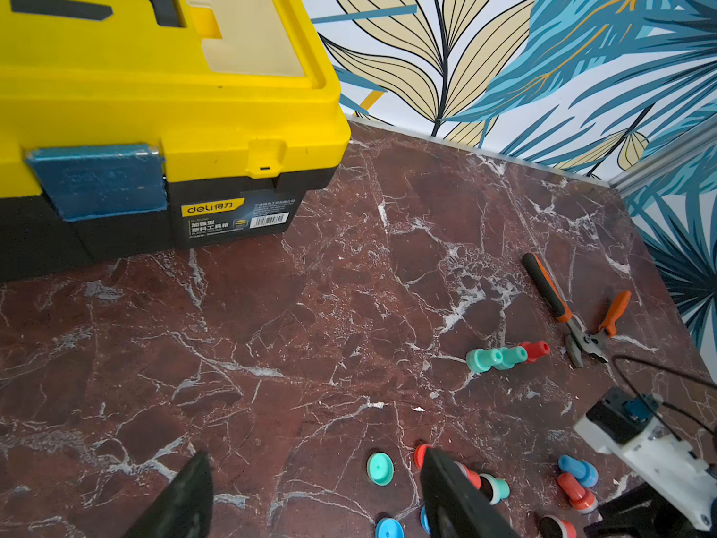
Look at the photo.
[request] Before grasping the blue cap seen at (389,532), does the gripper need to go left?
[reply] no
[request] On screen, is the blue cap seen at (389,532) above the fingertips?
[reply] no
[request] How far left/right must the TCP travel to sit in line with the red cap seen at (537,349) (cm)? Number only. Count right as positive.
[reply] +28.5
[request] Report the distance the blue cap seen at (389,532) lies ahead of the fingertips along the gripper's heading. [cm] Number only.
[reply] 10.6
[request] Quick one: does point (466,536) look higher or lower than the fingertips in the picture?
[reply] lower
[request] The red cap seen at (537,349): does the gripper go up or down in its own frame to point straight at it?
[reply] down
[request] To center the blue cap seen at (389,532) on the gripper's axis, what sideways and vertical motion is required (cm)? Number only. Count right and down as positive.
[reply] +6.8, +24.6
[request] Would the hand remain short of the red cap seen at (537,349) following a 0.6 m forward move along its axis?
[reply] no
